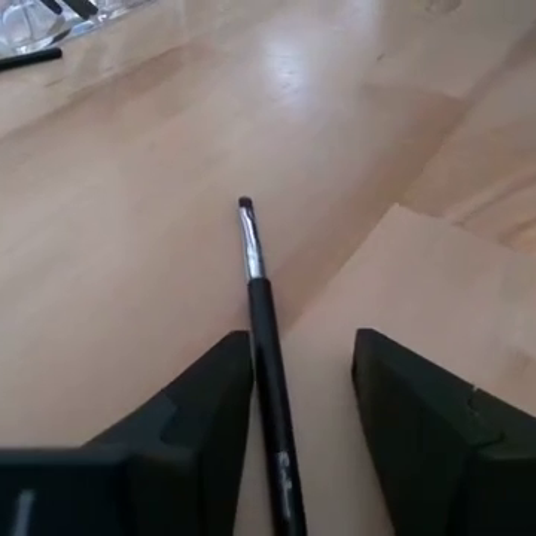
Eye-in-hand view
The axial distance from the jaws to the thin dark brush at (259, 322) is 0.6 centimetres.
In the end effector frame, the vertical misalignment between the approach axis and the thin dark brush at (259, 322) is 0.6 centimetres up.
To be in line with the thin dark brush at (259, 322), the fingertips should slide 1.0 centimetres to the left.
